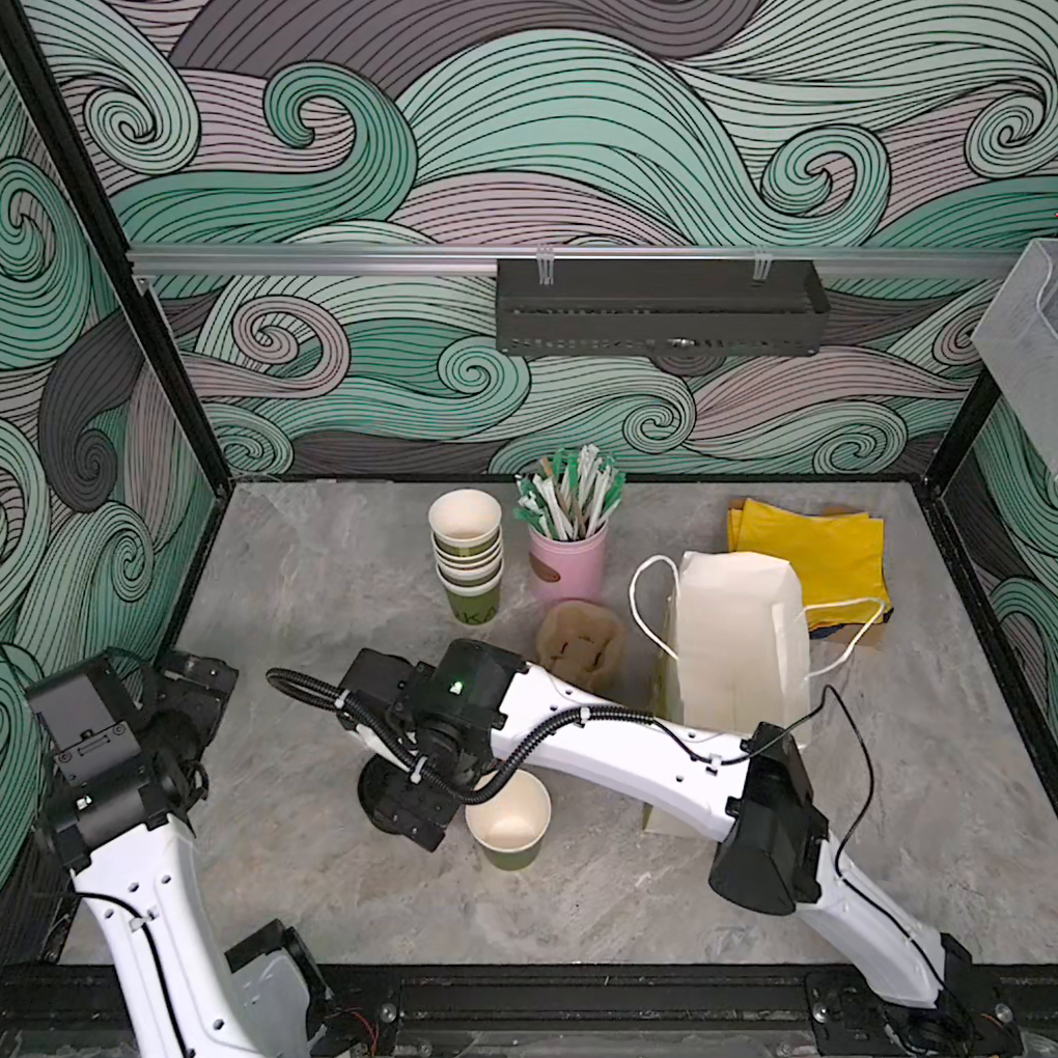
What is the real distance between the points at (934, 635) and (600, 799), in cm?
52.5
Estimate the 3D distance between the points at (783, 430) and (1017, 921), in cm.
72.6
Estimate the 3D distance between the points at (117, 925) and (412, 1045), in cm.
41.5
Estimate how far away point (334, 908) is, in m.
0.818
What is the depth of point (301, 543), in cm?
115.9
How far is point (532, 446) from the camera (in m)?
1.220
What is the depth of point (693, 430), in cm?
121.9
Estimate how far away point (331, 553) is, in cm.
114.4
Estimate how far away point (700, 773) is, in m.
0.516
